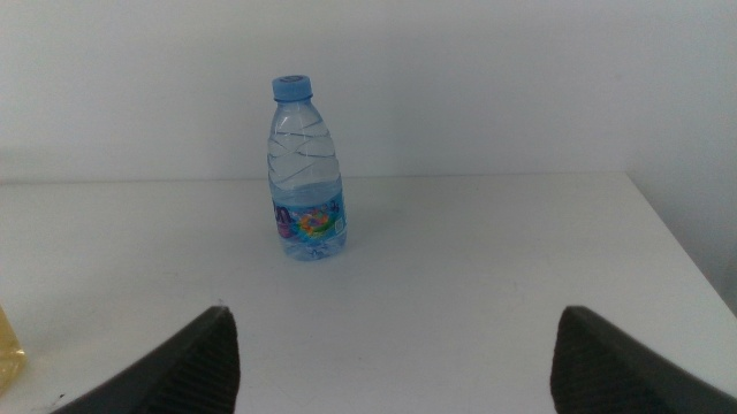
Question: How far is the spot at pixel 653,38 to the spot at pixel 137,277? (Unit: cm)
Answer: It's about 57.4 cm.

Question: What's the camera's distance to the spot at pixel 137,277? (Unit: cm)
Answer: 48.1 cm, roughly.

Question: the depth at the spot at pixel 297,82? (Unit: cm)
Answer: 43.2 cm from the camera.

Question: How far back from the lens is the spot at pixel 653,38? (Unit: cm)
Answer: Close to 55.2 cm.

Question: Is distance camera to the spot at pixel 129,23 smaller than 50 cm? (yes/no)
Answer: no

